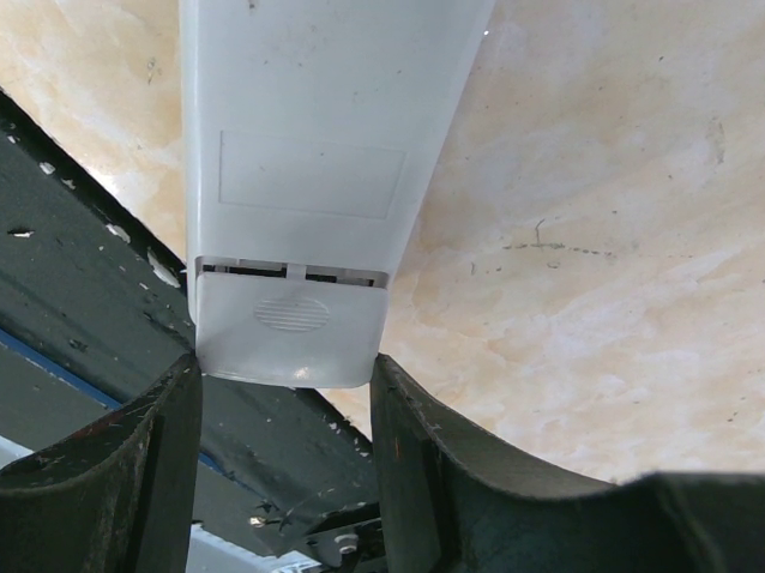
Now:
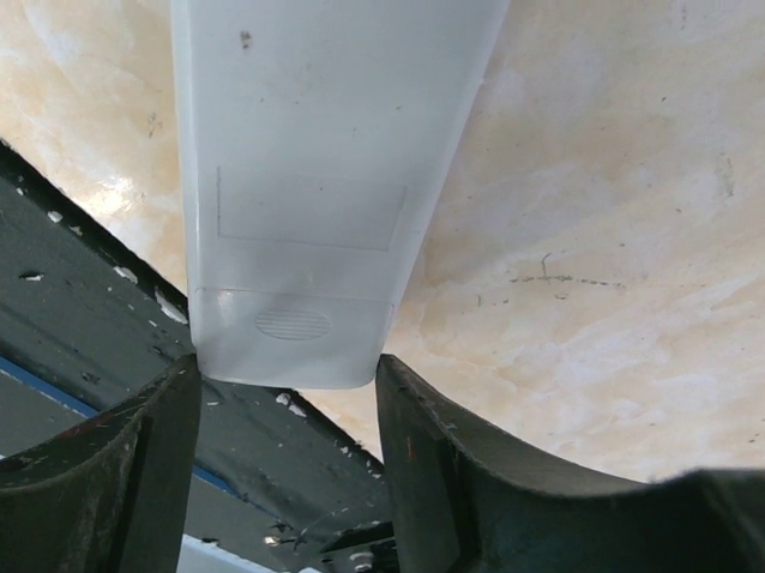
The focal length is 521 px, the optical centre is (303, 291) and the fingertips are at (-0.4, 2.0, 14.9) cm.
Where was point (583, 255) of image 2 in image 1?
[576, 222]
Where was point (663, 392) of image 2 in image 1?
[648, 368]
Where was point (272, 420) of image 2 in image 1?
[262, 393]
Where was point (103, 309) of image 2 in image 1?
[93, 270]
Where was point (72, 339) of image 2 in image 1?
[60, 303]
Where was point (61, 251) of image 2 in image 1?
[53, 206]
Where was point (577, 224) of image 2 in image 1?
[571, 189]
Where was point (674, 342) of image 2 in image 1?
[660, 315]
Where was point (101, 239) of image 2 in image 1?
[94, 194]
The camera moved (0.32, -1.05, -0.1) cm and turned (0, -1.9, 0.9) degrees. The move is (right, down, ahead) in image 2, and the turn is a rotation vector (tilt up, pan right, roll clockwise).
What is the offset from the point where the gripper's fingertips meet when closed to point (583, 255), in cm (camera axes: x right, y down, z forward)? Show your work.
In image 1: (576, 222)
Lens distortion: small
Corrected for the turn = (576, 222) rotated by (0, 1.9, -0.9) degrees = (597, 216)
Parallax in y = 216 - 255 = -39 px
Pixels from centre = 216 - 291 = -75 px
Depth = (focal length * move down - pixels from centre * move ahead) / parallax = (521 * (-1.05) - (-75) * (-0.1)) / (-39) = (-547.05 - 7.5) / (-39) = -554.55 / (-39) = 14.2 cm
Right of the camera = (x - centre x) * depth / focal length = (583 - 303) * 14.2 / 521 = 7.6 cm
Down from the camera = (y - centre y) * depth / focal length = (255 - 291) * 14.2 / 521 = -1.0 cm
Offset = (right, down, depth) - fingertips = (7.6, -1.0, 14.2) - (-0.4, 2.0, 14.9) = (8.0, -3.0, -0.7) cm
Would the fingertips close on that exact spot? no
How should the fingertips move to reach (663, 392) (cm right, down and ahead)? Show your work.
In image 1: (648, 368)
Lens distortion: small
Corrected for the turn = (648, 368) rotated by (0, 1.9, -0.9) degrees = (675, 364)
Parallax in y = 364 - 392 = -28 px
Pixels from centre = 364 - 291 = 73 px
Depth = (focal length * move down - pixels from centre * move ahead) / parallax = (521 * (-1.05) - 73 * (-0.1)) / (-28) = (-547.05 - (-7.3)) / (-28) = -539.75 / (-28) = 19.3 cm
Right of the camera ~ 13.5 cm
Down from the camera ~ 3.8 cm
Offset = (right, down, depth) - fingertips = (13.5, 3.8, 19.3) - (-0.4, 2.0, 14.9) = (13.9, 1.8, 4.4) cm
Would the fingertips close on that exact spot? no
